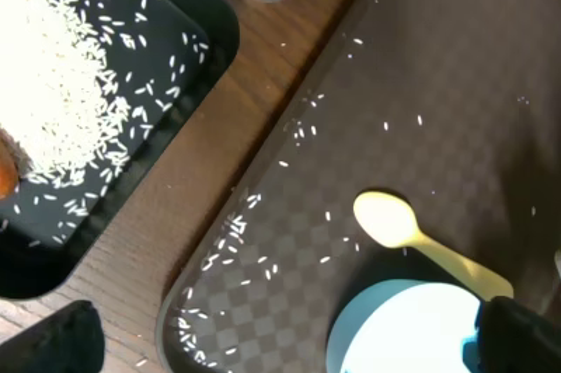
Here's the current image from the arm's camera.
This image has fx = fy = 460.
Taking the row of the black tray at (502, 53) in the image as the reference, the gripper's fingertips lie below it.
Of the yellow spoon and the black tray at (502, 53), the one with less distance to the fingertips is the yellow spoon.
